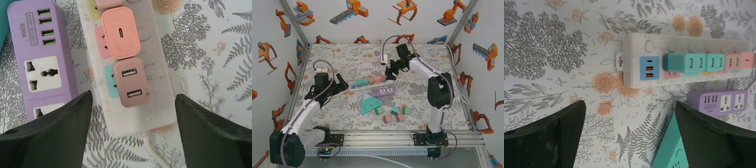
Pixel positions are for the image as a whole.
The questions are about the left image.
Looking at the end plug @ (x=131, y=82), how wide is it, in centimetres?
Best guess: 2.6 centimetres.
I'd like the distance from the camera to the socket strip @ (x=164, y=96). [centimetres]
It's 21.2 centimetres away.
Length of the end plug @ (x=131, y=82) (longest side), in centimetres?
4.1 centimetres.
